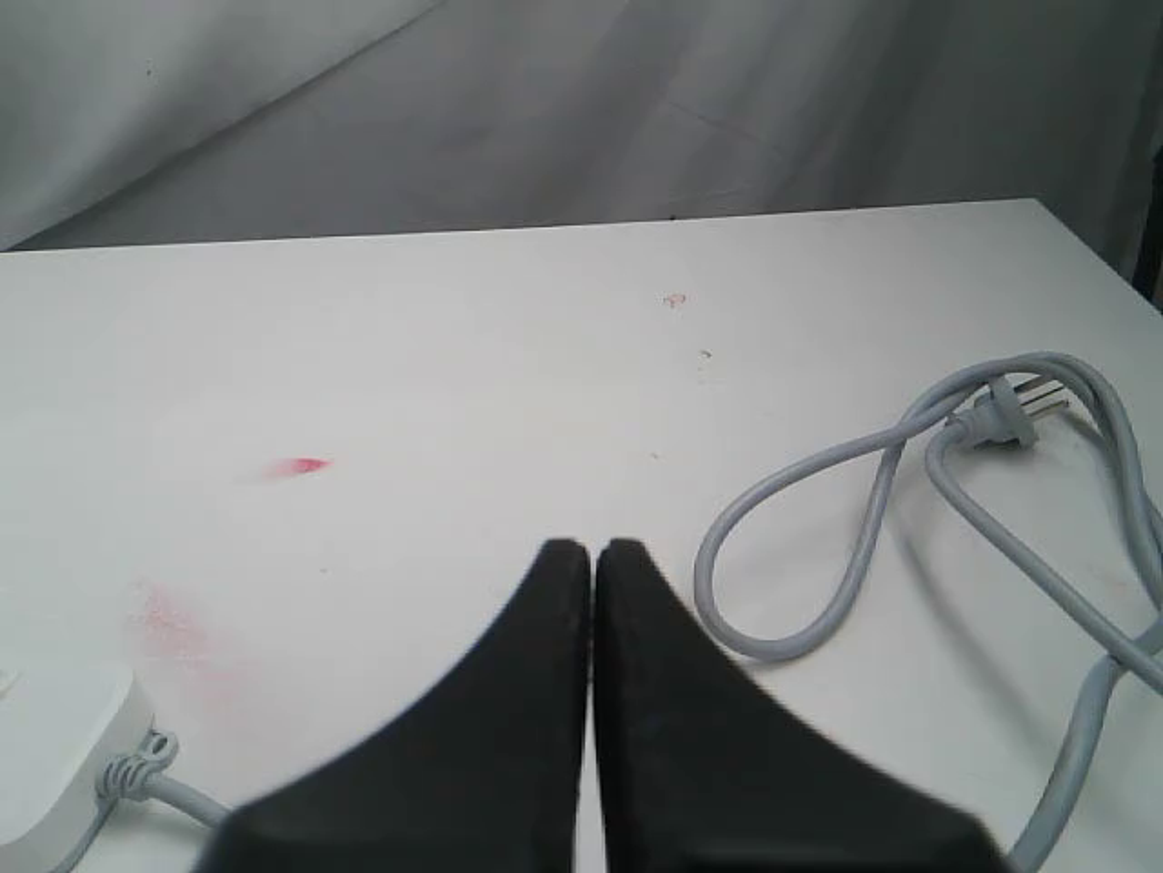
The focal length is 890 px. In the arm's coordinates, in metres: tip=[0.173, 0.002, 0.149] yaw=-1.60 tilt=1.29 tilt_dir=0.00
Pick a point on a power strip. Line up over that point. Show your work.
Power strip: at (55, 753)
Going straight down, the gripper lands: below the picture
Offset right in the picture ≈ -0.176 m
Offset up in the picture ≈ 0.084 m
Picture right, in the arm's axes = (cos(yaw), sin(yaw)) = (cos(-1.60), sin(-1.60)) = (-0.029, -1.000)
Picture up, in the arm's axes = (-sin(yaw), cos(yaw)) = (1.000, -0.029)
Move = offset right × picture right + offset up × picture up = -0.176 × (-0.029, -1.000) + 0.084 × (1.000, -0.029) = (0.089, 0.174) m
Goal = tip + move = (0.173, 0.002) + (0.089, 0.174) = (0.262, 0.176) m
Length of the move = √(0.089² + 0.174²) = 0.195 m
Lined up before the move (within 0.02 m)? 0.195 ≥ 0.02, so no
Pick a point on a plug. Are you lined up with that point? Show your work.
Plug: at (1009, 410)
Going straight down, the gripper lands: below the picture
Offset right in the picture ≈ 0.179 m
Offset up in the picture ≈ 0.240 m
Picture right, in the arm's axes = (cos(yaw), sin(yaw)) = (cos(-1.60), sin(-1.60)) = (-0.029, -1.000)
Picture up, in the arm's axes = (-sin(yaw), cos(yaw)) = (1.000, -0.029)
Move = offset right × picture right + offset up × picture up = 0.179 × (-0.029, -1.000) + 0.240 × (1.000, -0.029) = (0.235, -0.186) m
Goal = tip + move = (0.173, 0.002) + (0.235, -0.186) = (0.408, -0.184) m
Length of the move = √(0.235² + (-0.186)²) = 0.300 m
Lined up (within 0.02 m)? 0.300 ≥ 0.02, so no
